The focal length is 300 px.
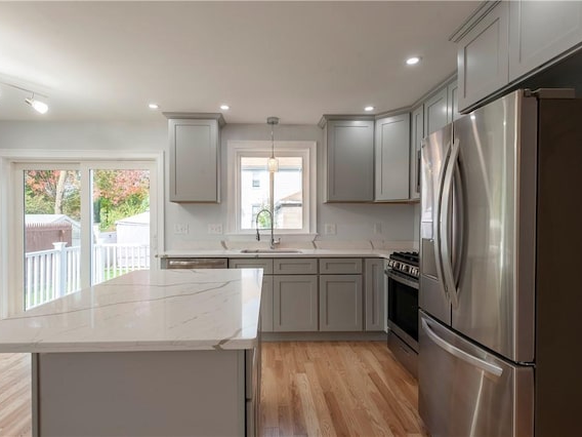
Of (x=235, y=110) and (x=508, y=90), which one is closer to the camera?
(x=508, y=90)

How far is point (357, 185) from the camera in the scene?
3433mm

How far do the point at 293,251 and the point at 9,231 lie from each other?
3447 millimetres

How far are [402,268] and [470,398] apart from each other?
1.32 m

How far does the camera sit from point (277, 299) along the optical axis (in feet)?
10.2

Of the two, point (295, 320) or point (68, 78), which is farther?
point (295, 320)

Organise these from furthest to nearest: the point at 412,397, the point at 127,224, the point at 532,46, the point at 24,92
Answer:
1. the point at 127,224
2. the point at 24,92
3. the point at 412,397
4. the point at 532,46

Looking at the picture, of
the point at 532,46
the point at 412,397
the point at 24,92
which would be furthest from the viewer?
the point at 24,92

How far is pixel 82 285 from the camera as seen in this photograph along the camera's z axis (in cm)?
357

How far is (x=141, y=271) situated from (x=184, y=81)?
5.16 ft

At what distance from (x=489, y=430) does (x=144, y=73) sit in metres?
3.01

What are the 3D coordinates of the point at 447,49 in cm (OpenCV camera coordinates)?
(105, -113, 206)

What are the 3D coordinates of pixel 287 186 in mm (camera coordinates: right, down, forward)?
(-52, -405, 3774)

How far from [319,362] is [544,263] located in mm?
2008

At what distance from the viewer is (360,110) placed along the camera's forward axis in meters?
3.24

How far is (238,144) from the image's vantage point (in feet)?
12.0

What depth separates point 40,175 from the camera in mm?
3602

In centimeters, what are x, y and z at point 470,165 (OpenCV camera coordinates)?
(81, -24, 139)

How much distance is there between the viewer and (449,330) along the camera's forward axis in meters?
1.55

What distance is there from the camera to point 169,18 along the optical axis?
5.53 ft

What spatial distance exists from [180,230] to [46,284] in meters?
1.81

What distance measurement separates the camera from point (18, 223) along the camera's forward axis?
3566 millimetres

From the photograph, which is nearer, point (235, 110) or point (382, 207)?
point (235, 110)
